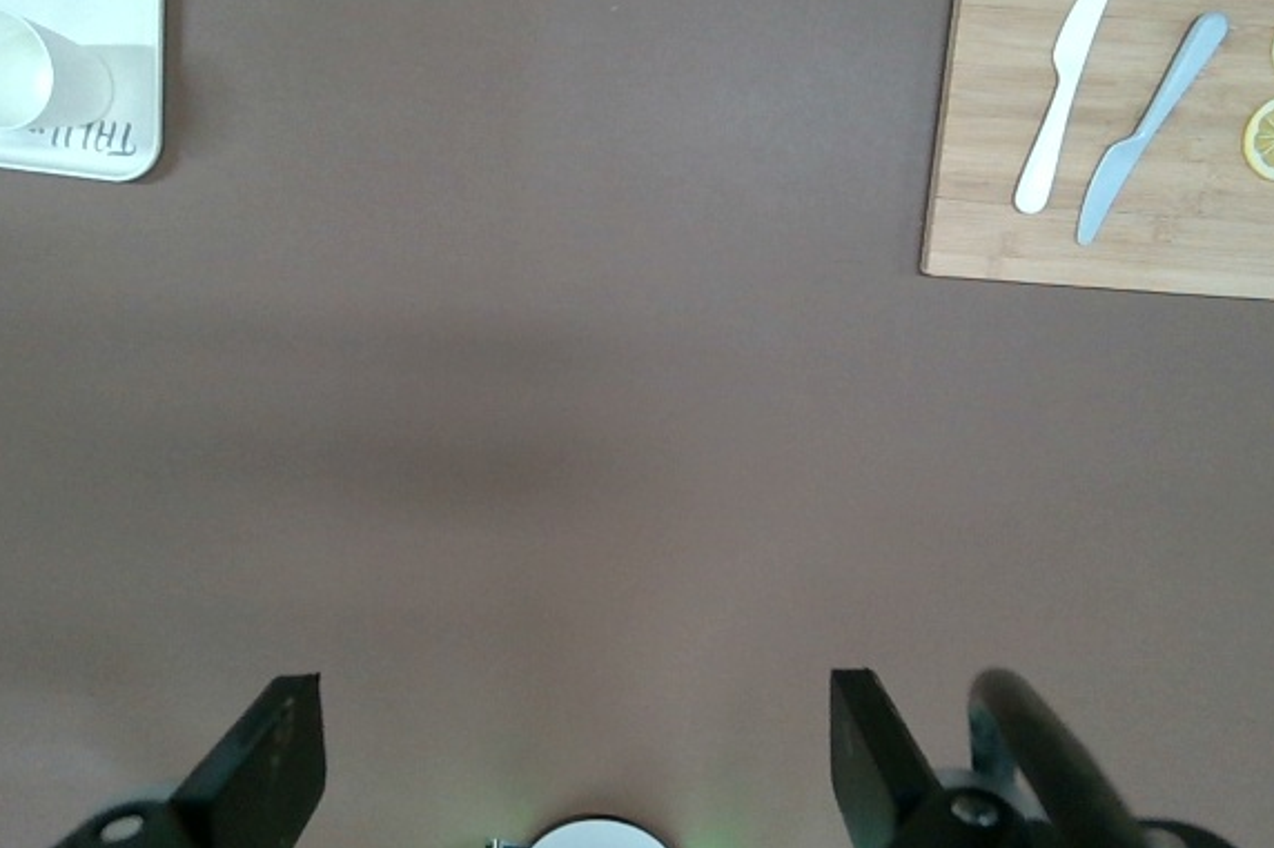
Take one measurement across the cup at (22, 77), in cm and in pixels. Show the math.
Real size ≈ 7.1 cm
Endpoints: (22, 18), (22, 127)
Apparent size = 127 - 18 = 109 px
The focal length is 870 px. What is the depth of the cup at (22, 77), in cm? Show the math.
Depth = focal length × real size / apparent size = 870 × 7.1 / 109 = 56.7 cm
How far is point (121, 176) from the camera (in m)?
0.626
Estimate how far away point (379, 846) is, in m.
0.746
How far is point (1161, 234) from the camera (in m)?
0.619
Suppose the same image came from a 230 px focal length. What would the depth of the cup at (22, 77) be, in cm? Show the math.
Depth = focal length × real size / apparent size = 230 × 7.1 / 109 = 15.0 cm
